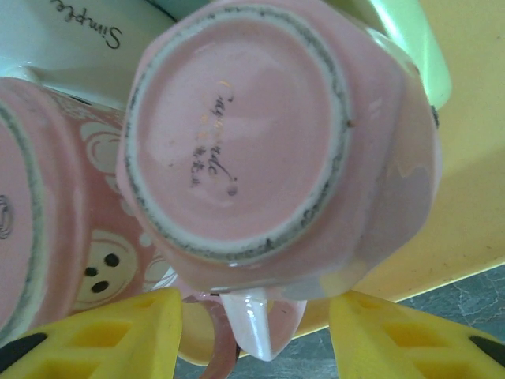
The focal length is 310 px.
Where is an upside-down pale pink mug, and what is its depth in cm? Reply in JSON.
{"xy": [237, 134], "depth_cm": 5.8}
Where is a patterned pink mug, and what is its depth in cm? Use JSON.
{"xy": [54, 237], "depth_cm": 7.0}
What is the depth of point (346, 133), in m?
0.048
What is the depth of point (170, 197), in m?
0.062
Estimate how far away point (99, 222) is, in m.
0.076
